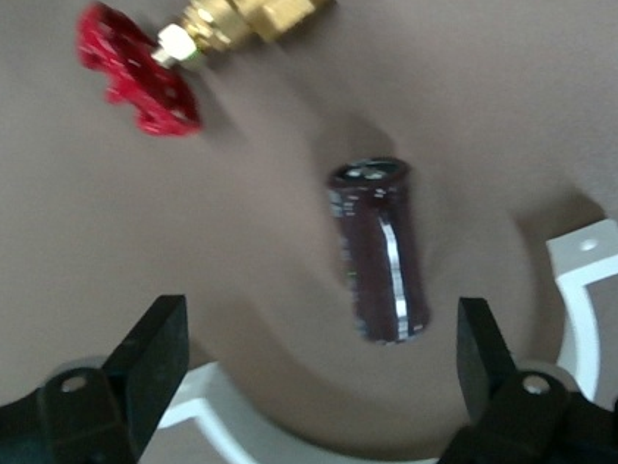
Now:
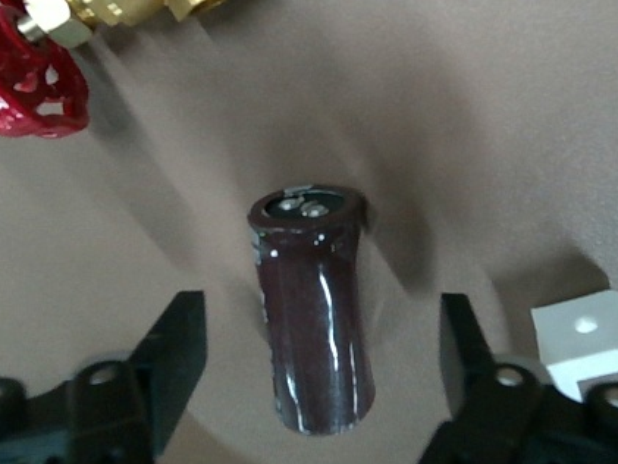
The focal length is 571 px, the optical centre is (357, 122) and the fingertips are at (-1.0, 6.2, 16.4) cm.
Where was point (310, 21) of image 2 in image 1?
[360, 34]
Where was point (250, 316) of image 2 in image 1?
[329, 257]
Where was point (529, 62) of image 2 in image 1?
[527, 49]
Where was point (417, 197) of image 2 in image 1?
[450, 160]
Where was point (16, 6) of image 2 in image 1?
[146, 42]
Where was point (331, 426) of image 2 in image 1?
[398, 335]
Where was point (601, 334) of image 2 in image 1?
[599, 249]
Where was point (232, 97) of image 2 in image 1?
[303, 96]
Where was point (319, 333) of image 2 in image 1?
[386, 265]
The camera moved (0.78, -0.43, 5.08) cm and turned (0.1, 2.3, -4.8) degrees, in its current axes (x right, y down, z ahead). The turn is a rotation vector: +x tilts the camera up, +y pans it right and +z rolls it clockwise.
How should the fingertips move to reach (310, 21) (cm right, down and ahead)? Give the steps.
Same point in image 1: (360, 34)
Lens distortion: small
With the camera's turn undone = (360, 34) rotated by (-0.1, -2.3, 4.8) degrees = (344, 35)
Disparity in x = 344 - 310 = 34 px
Pixels from centre = 344 - 357 = -13 px
Depth = (focal length * move right - pixels from centre * move ahead) / disparity = (571 * 0.78 - (-13) * 5.08) / 34 = (445.38 - (-66.04)) / 34 = 511.42 / 34 = 15.0 cm
Right of the camera = (x - centre x) * depth / focal length = (310 - 357) * 15.0 / 571 = -1.2 cm
Down from the camera = (y - centre y) * depth / focal length = (21 - 122) * 15.0 / 571 = -2.7 cm
From the fingertips = (right, down, depth) - fingertips = (-1.2, -2.7, 15.0) - (-1.0, 6.2, 16.4) = (-0.2, -8.9, -1.4) cm
Between the fingers? no
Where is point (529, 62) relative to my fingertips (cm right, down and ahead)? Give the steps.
Same point in image 1: (527, 49)
Lens distortion: small
With the camera's turn undone = (527, 49) rotated by (-0.1, -2.3, 4.8) degrees = (508, 64)
Disparity in x = 508 - 529 = -21 px
Pixels from centre = 508 - 357 = 151 px
Depth = (focal length * move right - pixels from centre * move ahead) / disparity = (571 * 0.78 - 151 * 5.08) / (-21) = (445.38 - 767.08) / (-21) = -321.7 / (-21) = 15.3 cm
Right of the camera = (x - centre x) * depth / focal length = (529 - 357) * 15.3 / 571 = 4.6 cm
Down from the camera = (y - centre y) * depth / focal length = (62 - 122) * 15.3 / 571 = -1.6 cm
From the fingertips = (right, down, depth) - fingertips = (4.6, -1.6, 15.3) - (-1.0, 6.2, 16.4) = (5.6, -7.8, -1.1) cm
Between the fingers? no
